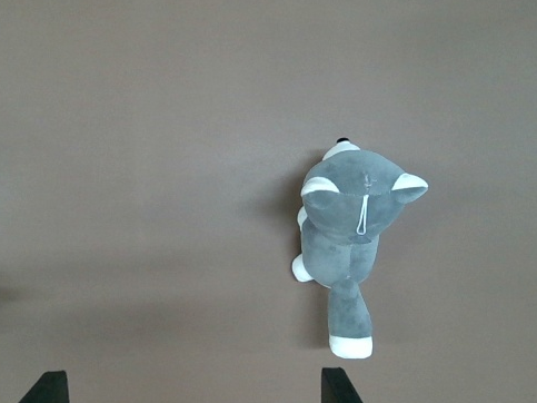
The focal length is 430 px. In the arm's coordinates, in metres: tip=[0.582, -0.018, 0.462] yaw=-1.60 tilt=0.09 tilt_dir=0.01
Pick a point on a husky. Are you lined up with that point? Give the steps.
Husky: pixel (349, 245)
Where the gripper would land: (215, 253)
Gap right in the image ~ 0.167 m
Gap up in the image ~ 0.018 m
Image right, in the arm's axes = (cos(yaw), sin(yaw)) = (cos(-1.60), sin(-1.60)) = (-0.029, -1.000)
Image up, in the arm's axes = (-sin(yaw), cos(yaw)) = (1.000, -0.029)
Move = gap right * image right + gap up * image up = 0.167 * (-0.029, -1.000) + 0.018 * (1.000, -0.029) = (0.013, -0.168) m
New position = tip + move = (0.582, -0.018) + (0.013, -0.168) = (0.595, -0.186) m
Distance to move = sqrt(0.013**2 + (-0.168)**2) = 0.169 m
Lined up (within 0.02 m)? 0.169 >= 0.02, so no
